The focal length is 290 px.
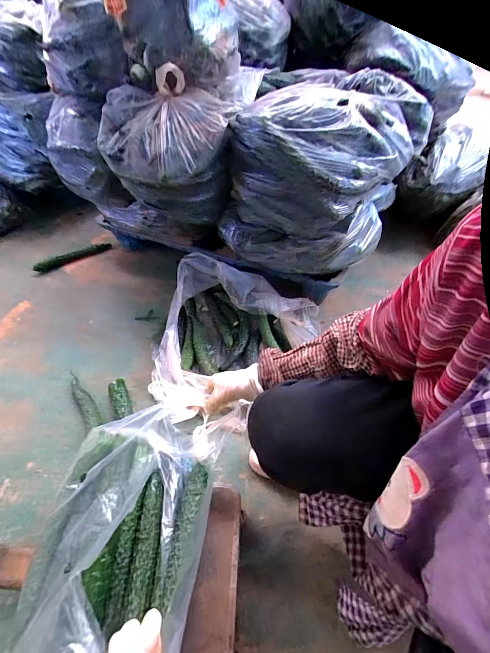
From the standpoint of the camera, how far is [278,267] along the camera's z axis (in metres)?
0.922

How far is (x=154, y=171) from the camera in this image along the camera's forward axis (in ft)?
2.521

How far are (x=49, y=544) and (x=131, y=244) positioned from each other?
109.0 centimetres

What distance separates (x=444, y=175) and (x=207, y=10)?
1.011 metres

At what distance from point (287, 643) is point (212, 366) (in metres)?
0.602

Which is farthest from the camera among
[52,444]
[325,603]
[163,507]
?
[52,444]

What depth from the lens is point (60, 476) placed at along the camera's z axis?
2.395 ft

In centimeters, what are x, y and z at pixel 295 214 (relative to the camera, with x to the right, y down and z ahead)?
(13.5, -29.8, 77.9)

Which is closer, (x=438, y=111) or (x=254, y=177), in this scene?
(x=254, y=177)

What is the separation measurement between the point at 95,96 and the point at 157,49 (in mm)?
307

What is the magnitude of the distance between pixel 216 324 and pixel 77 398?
1.554 feet

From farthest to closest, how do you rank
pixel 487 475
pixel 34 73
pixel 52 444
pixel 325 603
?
pixel 34 73 → pixel 52 444 → pixel 325 603 → pixel 487 475

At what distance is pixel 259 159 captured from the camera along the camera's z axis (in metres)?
0.728

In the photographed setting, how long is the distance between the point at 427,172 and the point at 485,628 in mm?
1412

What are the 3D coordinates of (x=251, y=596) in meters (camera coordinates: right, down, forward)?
(0.012, 0.534, 0.579)

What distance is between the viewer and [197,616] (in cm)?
47.8

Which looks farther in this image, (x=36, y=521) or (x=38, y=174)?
(x=38, y=174)

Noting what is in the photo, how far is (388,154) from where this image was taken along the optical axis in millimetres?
728

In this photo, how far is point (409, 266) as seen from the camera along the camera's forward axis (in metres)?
1.237

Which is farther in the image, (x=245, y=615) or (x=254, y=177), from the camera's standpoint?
(x=254, y=177)

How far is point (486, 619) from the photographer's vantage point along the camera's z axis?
19.5 cm

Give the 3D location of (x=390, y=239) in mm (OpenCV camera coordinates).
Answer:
(617, -371, 1246)

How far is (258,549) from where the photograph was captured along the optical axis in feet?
2.033
